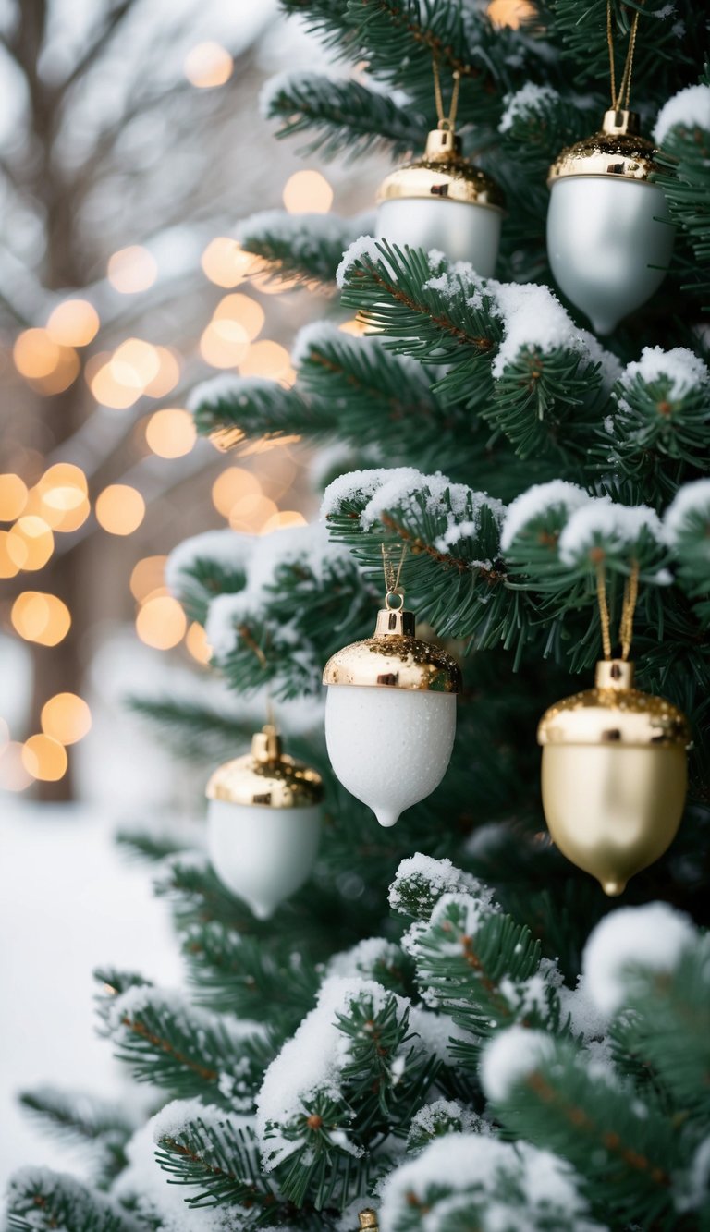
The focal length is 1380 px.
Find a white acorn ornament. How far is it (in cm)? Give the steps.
Position in the image: (390, 714)
Edge pixels: (387, 823), (395, 594)
Span in pixels = √((395 - 387)² + (823 - 594)²) = 229 px
True span ≈ 7.7 cm
Distance = focal length · true span / span in pixels = 1380 · 7.7 / 229 = 46.4 cm
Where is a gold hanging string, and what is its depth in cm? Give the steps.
Position in the image: (624, 610)
Edge pixels: (624, 661), (632, 561)
Span in pixels = √((632 - 624)² + (661 - 561)²) = 100 px
True span ≈ 3.1 cm
Distance = focal length · true span / span in pixels = 1380 · 3.1 / 100 = 42.8 cm
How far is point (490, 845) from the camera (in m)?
0.663
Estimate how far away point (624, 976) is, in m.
0.349
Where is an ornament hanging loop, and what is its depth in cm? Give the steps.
Position in the image: (439, 100)
Edge pixels: (435, 56), (447, 132)
Span in pixels = √((447 - 435)² + (132 - 56)²) = 77 px
True span ≈ 2.9 cm
Distance = focal length · true span / span in pixels = 1380 · 2.9 / 77 = 52.0 cm
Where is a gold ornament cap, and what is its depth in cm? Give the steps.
Position in the image: (614, 714)
Edge pixels: (545, 713), (687, 720)
Span in pixels = √((687 - 545)² + (720 - 713)²) = 142 px
True span ≈ 4.3 cm
Distance = focal length · true span / span in pixels = 1380 · 4.3 / 142 = 41.8 cm
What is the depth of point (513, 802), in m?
0.652
